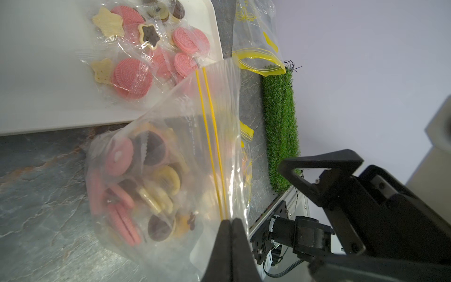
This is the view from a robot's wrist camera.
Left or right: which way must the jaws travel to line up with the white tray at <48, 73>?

left

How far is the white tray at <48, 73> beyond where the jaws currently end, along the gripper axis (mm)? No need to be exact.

111

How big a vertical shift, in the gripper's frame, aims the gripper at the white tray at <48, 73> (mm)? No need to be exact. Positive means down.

-71

